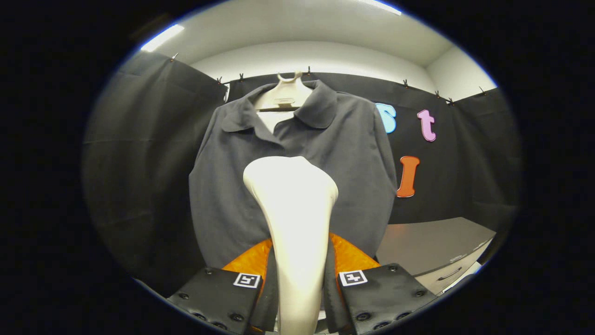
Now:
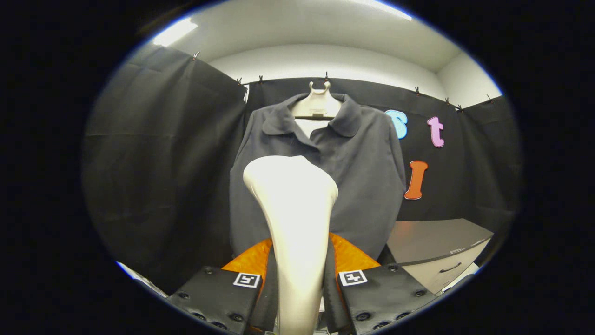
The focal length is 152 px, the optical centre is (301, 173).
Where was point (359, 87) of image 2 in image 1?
[344, 81]
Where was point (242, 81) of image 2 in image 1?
[222, 80]
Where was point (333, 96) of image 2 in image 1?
[304, 83]
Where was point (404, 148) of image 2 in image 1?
[393, 142]
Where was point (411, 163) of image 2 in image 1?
[401, 158]
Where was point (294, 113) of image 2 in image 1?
[257, 106]
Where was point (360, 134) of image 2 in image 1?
[336, 124]
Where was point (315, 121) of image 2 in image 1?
[281, 113]
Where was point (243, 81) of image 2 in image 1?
[223, 80]
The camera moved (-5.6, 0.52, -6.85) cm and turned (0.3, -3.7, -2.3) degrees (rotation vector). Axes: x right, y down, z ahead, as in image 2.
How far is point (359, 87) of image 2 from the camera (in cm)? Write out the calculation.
In image 1: (344, 81)
Lens distortion: too large to triangulate
Depth by eye ~ 103.3 cm
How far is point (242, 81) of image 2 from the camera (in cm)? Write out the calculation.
In image 1: (222, 80)
Lens distortion: too large to triangulate
Depth by eye ~ 129.8 cm
